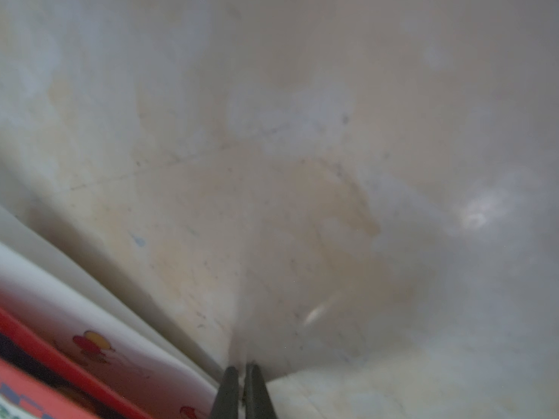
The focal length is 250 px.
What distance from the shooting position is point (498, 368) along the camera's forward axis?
0.221 ft

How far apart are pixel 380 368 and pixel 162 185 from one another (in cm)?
7.7

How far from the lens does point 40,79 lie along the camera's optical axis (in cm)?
6.2

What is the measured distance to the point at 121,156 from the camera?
6.6cm

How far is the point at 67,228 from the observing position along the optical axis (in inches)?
3.13

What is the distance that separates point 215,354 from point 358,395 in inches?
1.87

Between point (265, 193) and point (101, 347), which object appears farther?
point (101, 347)

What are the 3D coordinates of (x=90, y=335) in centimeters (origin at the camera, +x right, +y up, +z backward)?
(-6.9, -4.3, -8.1)

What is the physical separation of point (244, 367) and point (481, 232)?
2.97 inches

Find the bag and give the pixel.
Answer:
(62, 319)

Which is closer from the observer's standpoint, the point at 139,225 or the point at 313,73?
the point at 313,73

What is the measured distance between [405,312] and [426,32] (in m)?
0.054

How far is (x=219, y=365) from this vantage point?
8.8cm

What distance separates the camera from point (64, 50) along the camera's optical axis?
0.189 feet

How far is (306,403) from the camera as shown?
0.084 meters

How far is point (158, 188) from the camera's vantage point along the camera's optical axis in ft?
0.218

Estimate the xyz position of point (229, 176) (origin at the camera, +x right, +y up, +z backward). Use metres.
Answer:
(-0.013, 0.007, -0.061)
